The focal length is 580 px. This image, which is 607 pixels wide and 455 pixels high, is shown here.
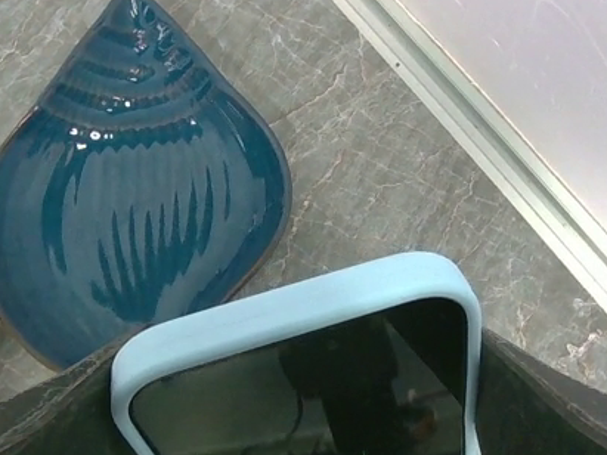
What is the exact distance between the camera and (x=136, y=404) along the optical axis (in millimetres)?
113

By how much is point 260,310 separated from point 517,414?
0.05 meters

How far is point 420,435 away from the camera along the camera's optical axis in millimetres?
135

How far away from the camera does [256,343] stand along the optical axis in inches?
4.27

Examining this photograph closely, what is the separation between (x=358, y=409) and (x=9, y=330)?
0.23 meters

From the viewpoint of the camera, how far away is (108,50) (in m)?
0.32

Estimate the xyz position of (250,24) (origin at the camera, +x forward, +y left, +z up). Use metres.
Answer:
(0.353, 0.032, 0.121)

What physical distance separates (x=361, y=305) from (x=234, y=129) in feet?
0.70

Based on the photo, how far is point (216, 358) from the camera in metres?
0.11

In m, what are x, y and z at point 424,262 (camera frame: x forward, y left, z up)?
(0.114, -0.024, -0.007)

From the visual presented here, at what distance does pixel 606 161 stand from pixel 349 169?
5.38 inches

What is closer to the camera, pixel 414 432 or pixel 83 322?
pixel 414 432

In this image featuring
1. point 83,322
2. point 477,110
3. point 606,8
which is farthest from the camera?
point 477,110

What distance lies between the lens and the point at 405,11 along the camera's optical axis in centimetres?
36.5

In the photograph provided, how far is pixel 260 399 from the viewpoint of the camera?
0.387 feet

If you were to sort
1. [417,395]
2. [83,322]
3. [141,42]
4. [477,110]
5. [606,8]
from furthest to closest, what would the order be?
[477,110]
[141,42]
[83,322]
[606,8]
[417,395]

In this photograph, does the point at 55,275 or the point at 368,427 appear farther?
the point at 55,275

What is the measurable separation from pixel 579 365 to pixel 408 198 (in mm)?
129

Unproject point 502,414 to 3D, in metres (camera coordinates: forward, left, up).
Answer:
(0.116, -0.041, -0.039)

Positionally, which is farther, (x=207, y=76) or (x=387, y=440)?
(x=207, y=76)

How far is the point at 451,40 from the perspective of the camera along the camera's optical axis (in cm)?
34.7

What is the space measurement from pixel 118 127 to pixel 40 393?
239 mm

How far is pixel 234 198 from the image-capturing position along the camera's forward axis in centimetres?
30.3
